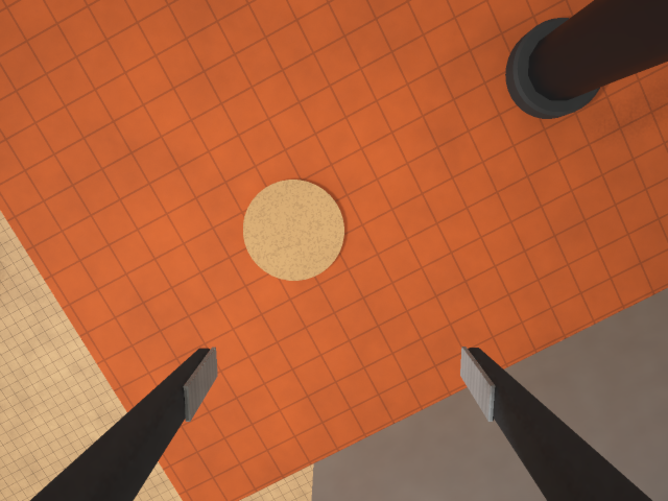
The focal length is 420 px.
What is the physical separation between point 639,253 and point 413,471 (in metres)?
0.56

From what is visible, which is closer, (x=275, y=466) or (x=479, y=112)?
(x=479, y=112)

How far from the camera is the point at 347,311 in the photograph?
0.44m

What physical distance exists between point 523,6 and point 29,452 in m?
1.66

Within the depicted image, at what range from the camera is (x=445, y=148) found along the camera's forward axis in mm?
424

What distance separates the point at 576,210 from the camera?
0.43 m

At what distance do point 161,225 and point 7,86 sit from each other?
199 mm

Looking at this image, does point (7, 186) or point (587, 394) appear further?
point (587, 394)

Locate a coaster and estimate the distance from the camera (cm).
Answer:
[293, 230], 42.8 cm

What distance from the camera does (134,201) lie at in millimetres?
426

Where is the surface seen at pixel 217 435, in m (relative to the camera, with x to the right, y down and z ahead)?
(-0.129, 0.205, 0.459)

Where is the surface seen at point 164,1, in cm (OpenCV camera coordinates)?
(-16.4, -24.1, 40.3)

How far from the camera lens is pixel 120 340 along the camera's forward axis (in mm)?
444

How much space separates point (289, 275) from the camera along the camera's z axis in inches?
17.08

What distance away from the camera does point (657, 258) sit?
0.44 m

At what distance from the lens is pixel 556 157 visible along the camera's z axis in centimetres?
42.6

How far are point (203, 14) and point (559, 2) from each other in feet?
1.15
